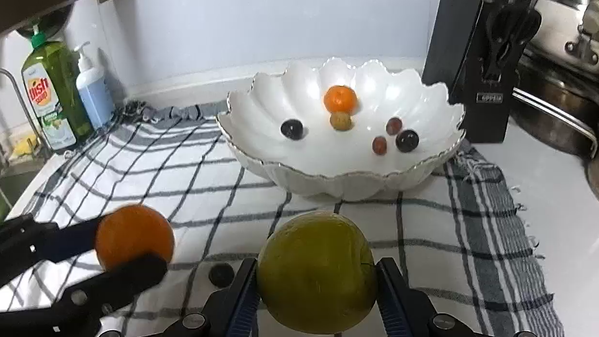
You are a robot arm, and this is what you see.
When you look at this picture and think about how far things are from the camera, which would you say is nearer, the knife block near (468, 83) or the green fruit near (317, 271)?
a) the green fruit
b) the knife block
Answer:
a) the green fruit
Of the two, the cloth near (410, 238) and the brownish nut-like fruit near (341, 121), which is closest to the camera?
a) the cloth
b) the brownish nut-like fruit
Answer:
a) the cloth
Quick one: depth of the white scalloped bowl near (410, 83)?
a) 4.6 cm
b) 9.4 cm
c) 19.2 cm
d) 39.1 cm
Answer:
d) 39.1 cm
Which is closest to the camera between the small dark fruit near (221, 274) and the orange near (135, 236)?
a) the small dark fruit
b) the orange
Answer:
b) the orange
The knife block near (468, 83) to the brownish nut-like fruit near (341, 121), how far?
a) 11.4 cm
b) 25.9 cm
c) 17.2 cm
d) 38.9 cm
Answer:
c) 17.2 cm
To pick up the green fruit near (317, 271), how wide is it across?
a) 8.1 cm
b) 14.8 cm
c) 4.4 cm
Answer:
c) 4.4 cm
